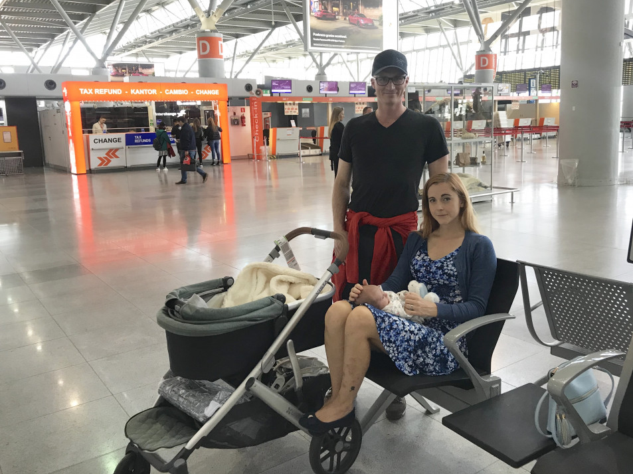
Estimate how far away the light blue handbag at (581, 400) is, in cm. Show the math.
Opposite edges: (586, 357), (554, 442)
Real span ≈ 29.4 cm
Apparent span = √((586 − 554)² + (442 − 357)²) = 91 px
Focal length ≈ 570 px
Depth = focal length × real span ÷ apparent span = 570 × 29.4 ÷ 91 = 184.2 cm
